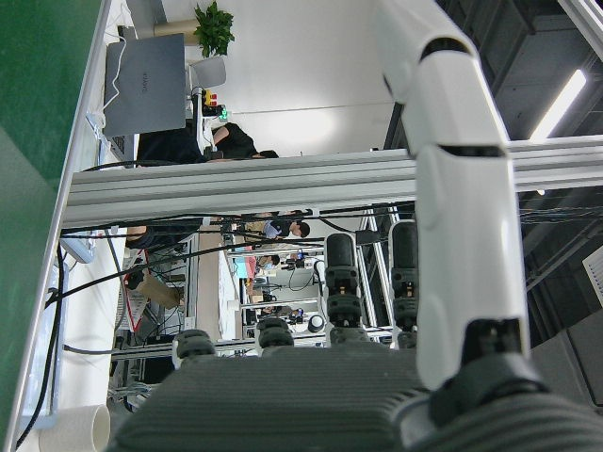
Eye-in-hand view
What is the depth separation between the spot at <55, 411> and the spot at <150, 81>, the farther of the two? (Unit: m) Roughly is fine.
0.43
Please report the distance between the lens and the spot at <63, 87>. (Unit: m) Roughly is fine.
0.36
Report the depth value at the spot at <75, 390>. (Unit: m) Roughly is fine.
0.87
What is the distance between the camera and the spot at <256, 209>? (Unit: m) Roughly is fine.
0.49
